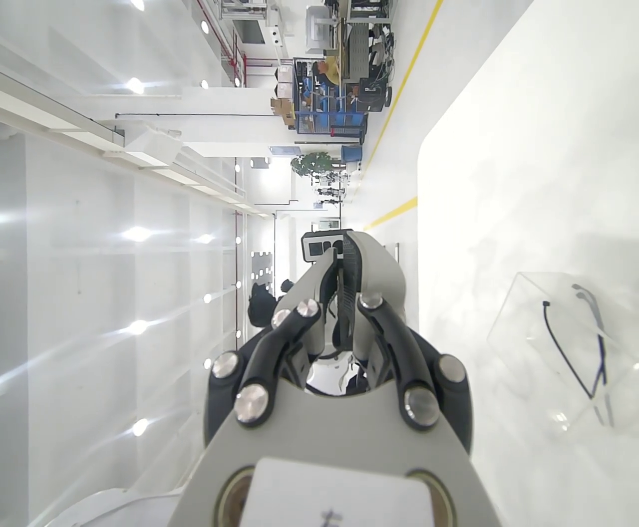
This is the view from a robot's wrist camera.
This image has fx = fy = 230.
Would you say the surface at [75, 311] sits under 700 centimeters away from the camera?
Yes
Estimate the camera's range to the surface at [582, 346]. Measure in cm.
It's about 18.5 centimeters away.
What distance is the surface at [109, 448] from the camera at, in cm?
The camera is 341.7 centimeters from the surface at [109, 448].
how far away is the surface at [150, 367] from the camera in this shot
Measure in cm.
I'd estimate 419.1 centimeters.
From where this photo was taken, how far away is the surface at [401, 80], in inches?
It's about 108.6 inches away.
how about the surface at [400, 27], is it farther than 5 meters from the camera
No
